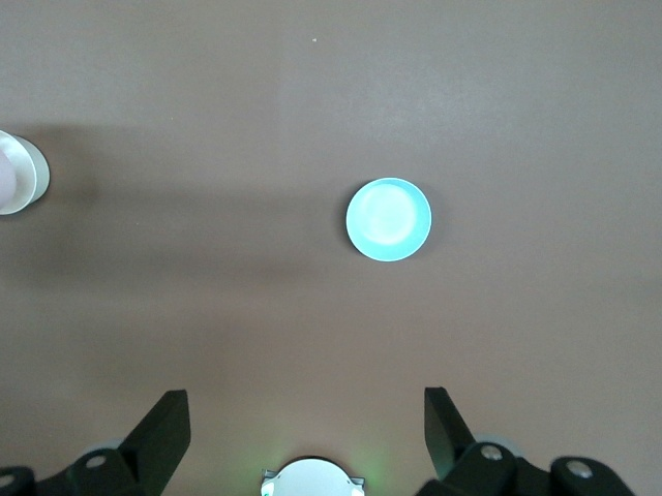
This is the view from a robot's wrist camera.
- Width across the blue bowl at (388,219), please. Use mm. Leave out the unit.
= 123
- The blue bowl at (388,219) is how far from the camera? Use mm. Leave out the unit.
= 599
